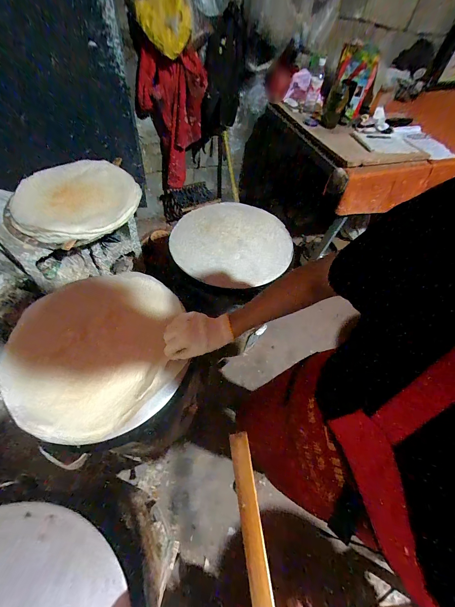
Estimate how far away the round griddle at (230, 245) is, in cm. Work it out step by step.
Edges: (168, 246), (293, 246)
True size ~ 38.4 cm
Apparent size = 293 - 168 = 125 px
Focal length ~ 250 px
Depth = focal length * true size / apparent size = 250 * 38.4 / 125 = 76.8 cm
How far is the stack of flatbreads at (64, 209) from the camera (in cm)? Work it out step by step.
Edges: (4, 217), (137, 184)
True size ~ 45.5 cm
Apparent size = sqrt((137 - 4)**2 + (217 - 184)**2) = 137 px
Depth = focal length * true size / apparent size = 250 * 45.5 / 137 = 83.0 cm
